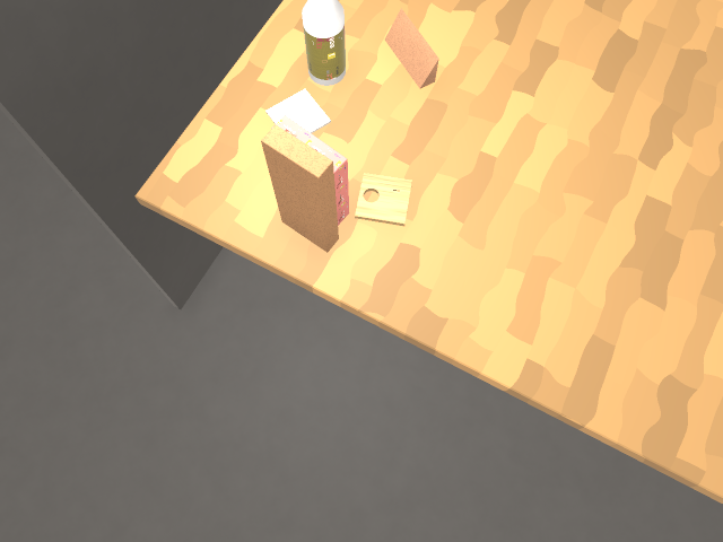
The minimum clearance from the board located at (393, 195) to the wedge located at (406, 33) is 18.2 centimeters.
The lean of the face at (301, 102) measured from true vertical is 90°.
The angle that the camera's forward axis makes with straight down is 22°.
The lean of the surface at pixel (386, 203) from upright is 90°.
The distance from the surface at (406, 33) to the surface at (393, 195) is 29.6 centimeters.
